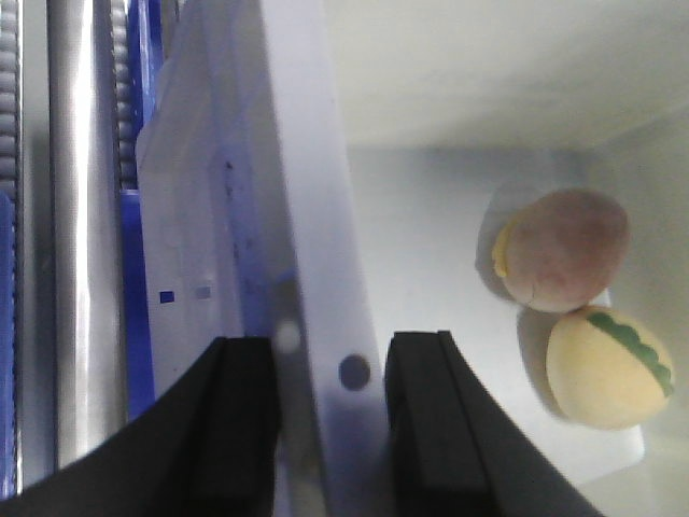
1. Tell me how far into the scene the point at (297, 486) sits, measured from the camera. A rough figure will do.
Roughly 10 centimetres from the viewpoint.
2. If you stretched a string from the point at (86, 461) straight to the point at (526, 352), how long would it be? A rough figure will do.
About 35 centimetres apart.
3. Tell me the distance between the camera and the point at (514, 201). A rough figure will do.
Around 40 centimetres.
4. Given the point at (278, 355) and the point at (384, 215), return the one farther from the camera.
The point at (384, 215).
5. please estimate depth for the point at (86, 461)
A rough figure will do.
It's 7 centimetres away.
6. How long would a straight line from the point at (571, 265) to the point at (278, 355) be? A rough figure will do.
It comes to 28 centimetres.
7. Looking at this photo, what's the depth of the point at (571, 265)? A rough figure will do.
33 centimetres.
8. Where along the depth axis is the point at (526, 352), counting from the camera? A rough figure will do.
That's 37 centimetres.
